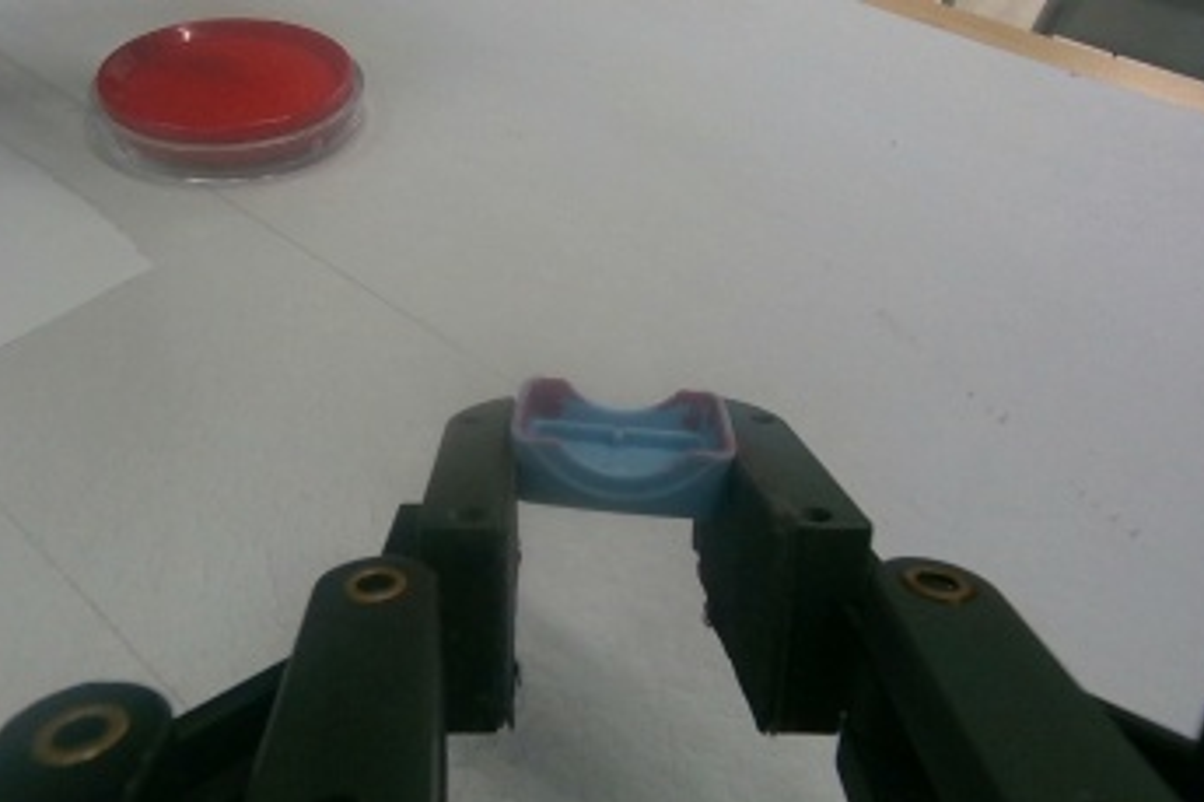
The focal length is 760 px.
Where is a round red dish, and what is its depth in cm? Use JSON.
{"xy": [229, 78], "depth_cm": 23.2}
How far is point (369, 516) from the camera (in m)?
0.149
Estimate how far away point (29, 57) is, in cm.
25.8
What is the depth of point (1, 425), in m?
0.156
